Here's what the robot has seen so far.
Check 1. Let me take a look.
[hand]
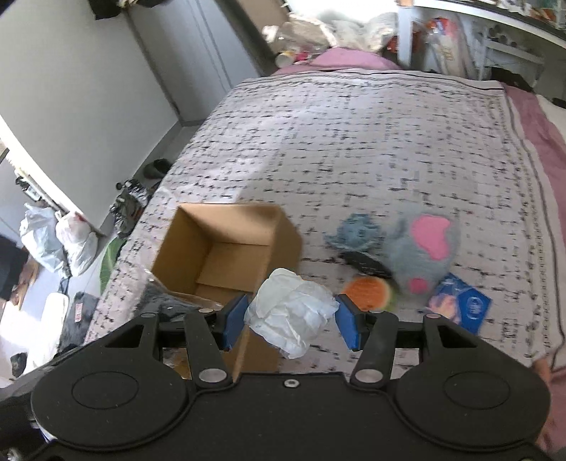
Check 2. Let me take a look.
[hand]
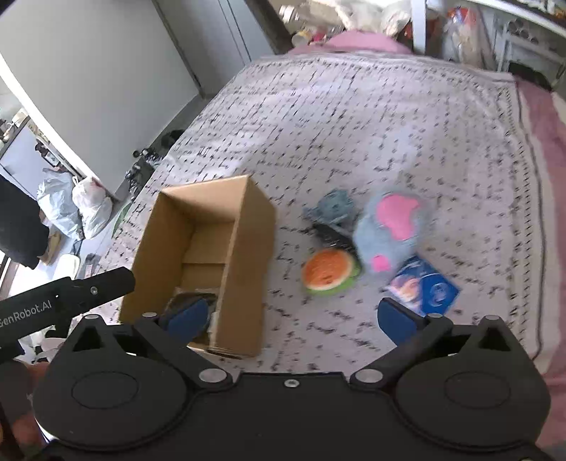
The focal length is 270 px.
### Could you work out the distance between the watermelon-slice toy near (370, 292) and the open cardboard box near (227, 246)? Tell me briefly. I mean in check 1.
21.8 centimeters or so.

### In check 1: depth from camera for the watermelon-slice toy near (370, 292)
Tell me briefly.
26.4 centimeters from the camera.

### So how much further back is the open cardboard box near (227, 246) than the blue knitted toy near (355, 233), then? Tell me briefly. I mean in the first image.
Just about 7.1 centimeters.

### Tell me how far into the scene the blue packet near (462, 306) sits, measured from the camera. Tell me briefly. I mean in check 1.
Depth: 22.9 centimeters.

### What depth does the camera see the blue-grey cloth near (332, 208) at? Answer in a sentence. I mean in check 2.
The camera is 33.1 centimeters from the blue-grey cloth near (332, 208).

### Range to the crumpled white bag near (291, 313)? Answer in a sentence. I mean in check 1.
It's 12.0 centimeters away.

